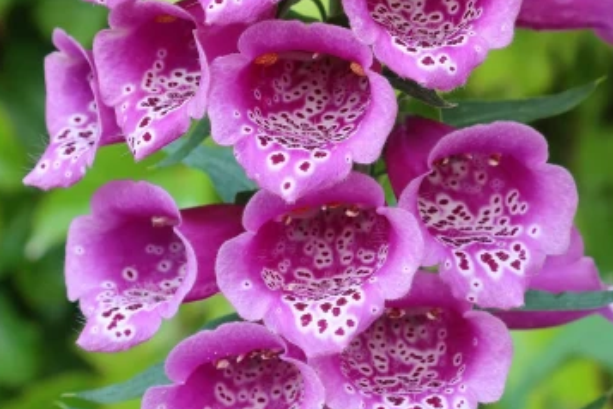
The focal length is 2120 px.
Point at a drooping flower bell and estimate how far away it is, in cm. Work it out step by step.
Pixel: (320, 262)
Endpoints: (222, 291), (418, 232)
Size in pixels = sqrt((418 - 222)^2 + (291 - 232)^2) = 205 px
Real size ≈ 3.5 cm
Distance = focal length * real size / size in pixels = 2120 * 3.5 / 205 = 36.2 cm
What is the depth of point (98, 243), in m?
0.383
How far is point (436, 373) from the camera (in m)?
0.367
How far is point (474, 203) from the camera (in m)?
0.374
